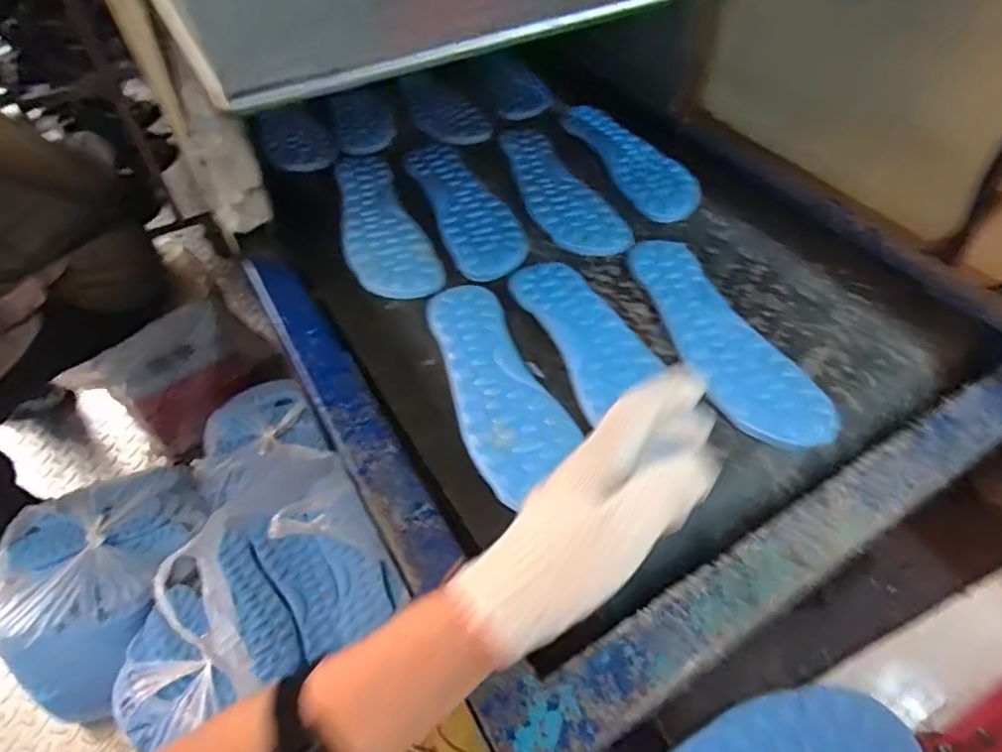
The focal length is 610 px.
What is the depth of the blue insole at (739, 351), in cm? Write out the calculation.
Endpoints: (632, 248), (819, 445)
True span ~ 25.1 cm
Span in the image = sqrt((819 - 632)**2 + (445 - 248)**2) = 272 px
Distance from the camera = focal length * true span / span in the image = 610 * 25.1 / 272 = 56.3 cm
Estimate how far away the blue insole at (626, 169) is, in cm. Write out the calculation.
Endpoints: (576, 105), (688, 218)
True span ~ 19.7 cm
Span in the image = sqrt((688 - 576)**2 + (218 - 105)**2) = 159 px
Distance from the camera = focal length * true span / span in the image = 610 * 19.7 / 159 = 75.6 cm
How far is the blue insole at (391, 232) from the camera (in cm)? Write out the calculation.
Endpoints: (341, 158), (419, 299)
True span ~ 18.1 cm
Span in the image = sqrt((419 - 341)**2 + (299 - 158)**2) = 161 px
Distance from the camera = focal length * true span / span in the image = 610 * 18.1 / 161 = 68.6 cm
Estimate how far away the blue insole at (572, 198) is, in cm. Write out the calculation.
Endpoints: (503, 132), (619, 254)
True span ~ 19.9 cm
Span in the image = sqrt((619 - 503)**2 + (254 - 132)**2) = 168 px
Distance from the camera = focal length * true span / span in the image = 610 * 19.9 / 168 = 72.3 cm
